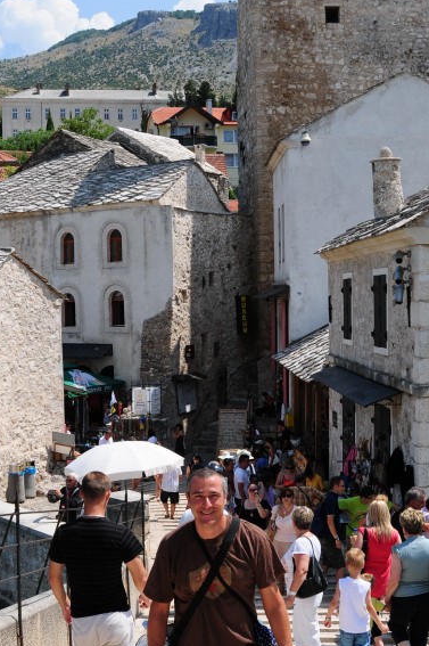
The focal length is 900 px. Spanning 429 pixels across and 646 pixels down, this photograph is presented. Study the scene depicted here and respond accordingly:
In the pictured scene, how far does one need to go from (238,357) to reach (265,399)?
664cm

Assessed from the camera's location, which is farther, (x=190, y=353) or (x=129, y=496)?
(x=190, y=353)

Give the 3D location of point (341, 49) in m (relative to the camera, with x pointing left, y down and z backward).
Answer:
(-4.85, -10.42, -35.05)

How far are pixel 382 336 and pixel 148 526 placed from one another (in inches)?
212

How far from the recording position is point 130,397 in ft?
94.5

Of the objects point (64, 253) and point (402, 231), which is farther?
point (64, 253)

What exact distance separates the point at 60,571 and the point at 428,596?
3727mm

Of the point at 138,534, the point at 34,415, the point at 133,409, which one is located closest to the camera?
the point at 138,534

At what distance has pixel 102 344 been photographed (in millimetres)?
30215

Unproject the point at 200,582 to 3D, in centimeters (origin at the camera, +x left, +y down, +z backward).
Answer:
(7, 131, -450)

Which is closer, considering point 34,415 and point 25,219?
point 34,415

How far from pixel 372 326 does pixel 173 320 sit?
13.9 meters

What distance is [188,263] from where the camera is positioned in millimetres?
30683

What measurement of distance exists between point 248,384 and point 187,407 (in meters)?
5.98

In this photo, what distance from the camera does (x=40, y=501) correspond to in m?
19.4

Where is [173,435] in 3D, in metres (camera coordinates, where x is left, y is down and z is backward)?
(1.28, 3.52, -27.93)

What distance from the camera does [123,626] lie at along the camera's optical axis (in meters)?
5.74

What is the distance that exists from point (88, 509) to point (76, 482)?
5.64 meters

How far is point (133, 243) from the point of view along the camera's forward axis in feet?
97.3

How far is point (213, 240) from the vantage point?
3272 cm

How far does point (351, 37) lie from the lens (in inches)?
1382

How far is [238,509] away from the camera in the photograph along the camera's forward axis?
50.7 ft

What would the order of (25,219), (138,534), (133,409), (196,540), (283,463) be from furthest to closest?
(25,219), (133,409), (283,463), (138,534), (196,540)
